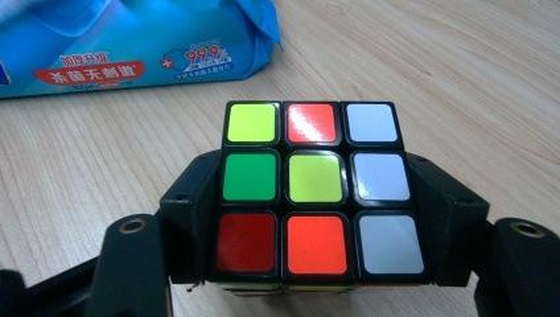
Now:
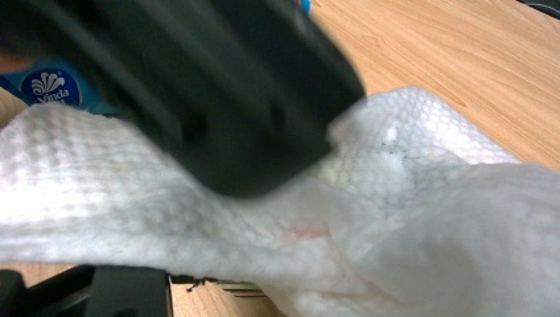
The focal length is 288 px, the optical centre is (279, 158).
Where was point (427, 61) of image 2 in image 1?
[393, 30]
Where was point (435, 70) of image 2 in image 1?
[400, 39]
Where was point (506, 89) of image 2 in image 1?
[471, 56]
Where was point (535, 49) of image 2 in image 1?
[502, 16]
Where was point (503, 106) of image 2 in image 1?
[468, 73]
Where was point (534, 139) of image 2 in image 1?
[496, 105]
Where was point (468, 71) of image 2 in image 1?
[434, 39]
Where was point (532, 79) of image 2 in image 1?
[498, 46]
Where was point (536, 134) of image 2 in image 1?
[499, 100]
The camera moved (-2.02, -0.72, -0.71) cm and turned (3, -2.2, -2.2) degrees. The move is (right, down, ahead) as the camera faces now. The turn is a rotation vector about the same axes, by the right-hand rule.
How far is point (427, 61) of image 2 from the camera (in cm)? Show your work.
Same point in image 1: (393, 30)
Lens distortion: small
Corrected for the turn = (393, 30) rotated by (-3, 2.2, 2.2) degrees = (408, 50)
Parallax in x = 408 − 427 = -19 px
Pixels from centre = 408 − 279 = 129 px
Depth = (focal length × move right − pixels from centre × move ahead) / parallax = (288 × (-2.02) − 129 × (-0.71)) / (-19) = (-581.76 − (-91.59)) / (-19) = -490.17 / (-19) = 25.8 cm
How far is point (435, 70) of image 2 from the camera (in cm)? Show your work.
Same point in image 1: (400, 39)
Lens distortion: small
Corrected for the turn = (400, 39) rotated by (-3, 2.2, 2.2) degrees = (415, 59)
Parallax in x = 415 − 435 = -20 px
Pixels from centre = 415 − 279 = 136 px
Depth = (focal length × move right − pixels from centre × move ahead) / parallax = (288 × (-2.02) − 136 × (-0.71)) / (-20) = (-581.76 − (-96.56)) / (-20) = -485.2 / (-20) = 24.3 cm
